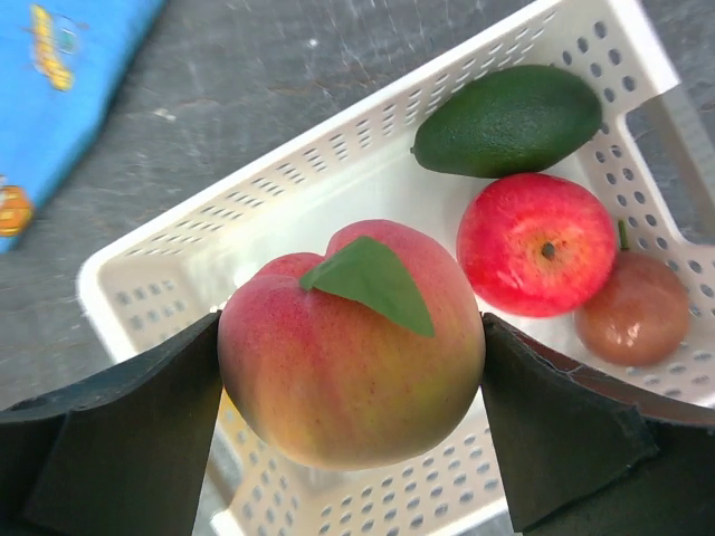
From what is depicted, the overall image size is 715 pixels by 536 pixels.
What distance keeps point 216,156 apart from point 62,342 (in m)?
0.170

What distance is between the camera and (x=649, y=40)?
19.6 centimetres

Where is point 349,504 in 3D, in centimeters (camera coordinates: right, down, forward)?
(-0.5, 14.9, 27.5)

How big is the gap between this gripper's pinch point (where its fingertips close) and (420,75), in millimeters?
121

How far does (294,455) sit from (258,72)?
25.3 cm

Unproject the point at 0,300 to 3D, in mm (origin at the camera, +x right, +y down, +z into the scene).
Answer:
(-249, 22, 301)

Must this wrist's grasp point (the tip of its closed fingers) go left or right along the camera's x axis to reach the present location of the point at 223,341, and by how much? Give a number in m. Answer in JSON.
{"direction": "left", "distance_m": 0.035}

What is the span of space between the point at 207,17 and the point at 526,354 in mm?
293

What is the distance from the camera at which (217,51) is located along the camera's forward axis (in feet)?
0.934

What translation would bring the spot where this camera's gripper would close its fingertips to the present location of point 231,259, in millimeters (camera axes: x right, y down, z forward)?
(-83, -23, 143)

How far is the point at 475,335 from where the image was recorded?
0.380 ft

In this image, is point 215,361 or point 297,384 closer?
point 297,384

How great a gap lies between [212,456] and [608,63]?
28.8 centimetres

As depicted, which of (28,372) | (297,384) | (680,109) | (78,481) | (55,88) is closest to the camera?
(78,481)

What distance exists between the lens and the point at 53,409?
0.071m

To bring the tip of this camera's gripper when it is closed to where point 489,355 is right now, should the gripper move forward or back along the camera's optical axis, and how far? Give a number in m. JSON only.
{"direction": "back", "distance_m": 0.019}

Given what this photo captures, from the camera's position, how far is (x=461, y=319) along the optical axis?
11.3 centimetres

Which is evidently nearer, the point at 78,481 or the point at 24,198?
the point at 78,481

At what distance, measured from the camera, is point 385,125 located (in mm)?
243

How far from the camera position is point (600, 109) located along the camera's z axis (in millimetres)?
230

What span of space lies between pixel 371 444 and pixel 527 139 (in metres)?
0.182

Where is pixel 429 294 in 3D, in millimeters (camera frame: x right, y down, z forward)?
(18, 6, 109)

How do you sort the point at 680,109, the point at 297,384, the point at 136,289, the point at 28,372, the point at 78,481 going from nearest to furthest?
the point at 78,481 < the point at 297,384 < the point at 680,109 < the point at 136,289 < the point at 28,372

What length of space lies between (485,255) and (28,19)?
31.5 cm

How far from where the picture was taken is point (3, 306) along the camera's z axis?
30.2 cm

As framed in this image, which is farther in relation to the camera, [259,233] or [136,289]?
[259,233]

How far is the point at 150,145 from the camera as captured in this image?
0.290m
